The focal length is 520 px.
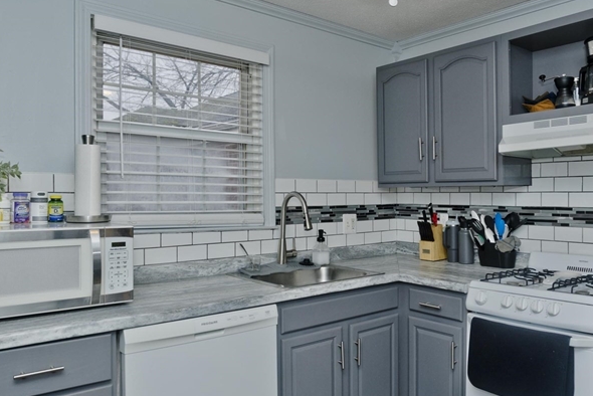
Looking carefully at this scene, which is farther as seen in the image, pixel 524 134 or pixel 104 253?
pixel 524 134

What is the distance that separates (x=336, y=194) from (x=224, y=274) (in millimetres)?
921

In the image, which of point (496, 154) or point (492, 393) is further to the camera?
point (496, 154)

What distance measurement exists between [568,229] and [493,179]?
0.50 metres

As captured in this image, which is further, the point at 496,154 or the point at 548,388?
the point at 496,154

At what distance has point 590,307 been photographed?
1.90 m

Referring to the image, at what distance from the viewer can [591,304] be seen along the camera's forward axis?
6.24 feet

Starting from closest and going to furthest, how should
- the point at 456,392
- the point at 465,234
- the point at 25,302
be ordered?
the point at 25,302, the point at 456,392, the point at 465,234

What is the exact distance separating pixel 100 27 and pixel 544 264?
8.27ft

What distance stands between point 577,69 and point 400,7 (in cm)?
106

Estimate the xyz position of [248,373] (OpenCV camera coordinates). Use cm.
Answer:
(-19, 75, 224)

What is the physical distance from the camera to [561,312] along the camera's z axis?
1988 mm

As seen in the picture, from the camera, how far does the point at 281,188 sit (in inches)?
123

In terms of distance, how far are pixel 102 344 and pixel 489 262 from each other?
2.07 meters

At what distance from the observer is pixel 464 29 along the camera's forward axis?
323 centimetres

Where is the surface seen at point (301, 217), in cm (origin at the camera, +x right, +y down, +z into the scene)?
(4, 12, 323)

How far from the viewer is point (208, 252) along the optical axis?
286 centimetres

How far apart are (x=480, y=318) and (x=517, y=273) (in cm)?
38

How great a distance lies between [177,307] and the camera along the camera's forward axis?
210cm

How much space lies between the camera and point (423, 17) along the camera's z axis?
10.3ft

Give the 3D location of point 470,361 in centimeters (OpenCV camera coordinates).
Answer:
(81, 76, 228)

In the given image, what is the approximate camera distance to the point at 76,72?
251 centimetres

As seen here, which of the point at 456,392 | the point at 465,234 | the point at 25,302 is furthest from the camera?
the point at 465,234
